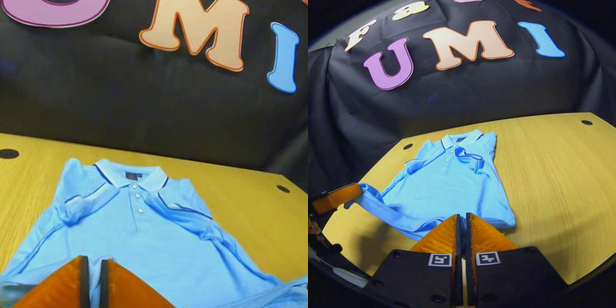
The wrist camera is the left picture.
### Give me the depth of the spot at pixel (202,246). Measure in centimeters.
Close to 33.0 centimeters.

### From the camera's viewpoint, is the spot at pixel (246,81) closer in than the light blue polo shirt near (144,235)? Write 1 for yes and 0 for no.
0

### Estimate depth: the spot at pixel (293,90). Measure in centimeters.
Around 71.1 centimeters.

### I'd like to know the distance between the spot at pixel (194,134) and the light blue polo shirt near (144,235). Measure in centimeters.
Roughly 41.2 centimeters in a straight line.

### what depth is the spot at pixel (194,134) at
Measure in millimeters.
Maybe 671 millimeters.

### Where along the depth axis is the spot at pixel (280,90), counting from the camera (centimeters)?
69.9 centimeters from the camera.

